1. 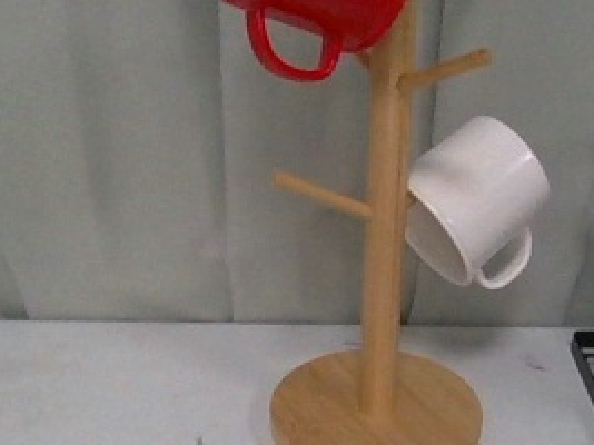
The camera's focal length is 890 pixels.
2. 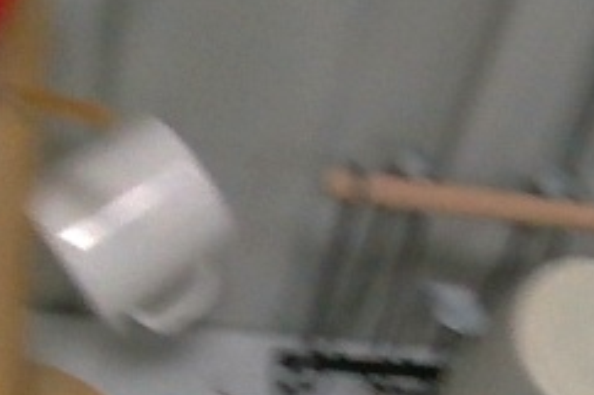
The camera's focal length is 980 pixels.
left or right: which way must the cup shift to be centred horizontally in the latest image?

right

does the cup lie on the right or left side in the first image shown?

right

